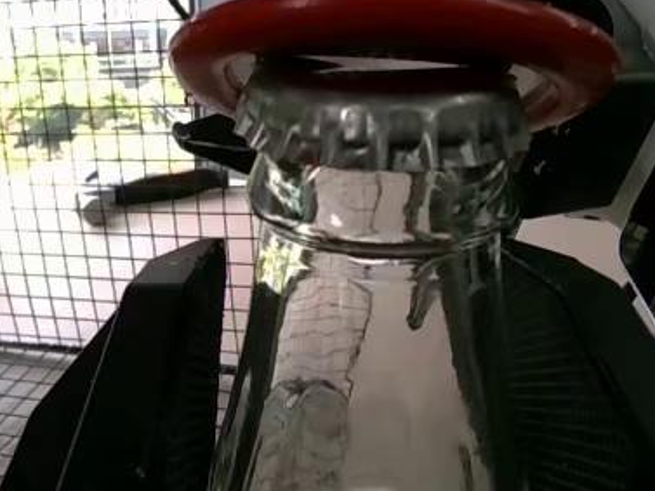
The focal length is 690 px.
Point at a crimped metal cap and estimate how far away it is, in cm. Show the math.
Pixel: (301, 122)
Endpoints: (238, 120), (525, 120)
Apparent size = 525 - 238 = 287 px
Physical size ≈ 3.1 cm
Depth = focal length · physical size / apparent size = 690 · 3.1 / 287 = 7.5 cm
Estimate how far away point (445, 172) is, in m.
0.071
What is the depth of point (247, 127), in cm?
7.7
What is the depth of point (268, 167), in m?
0.077
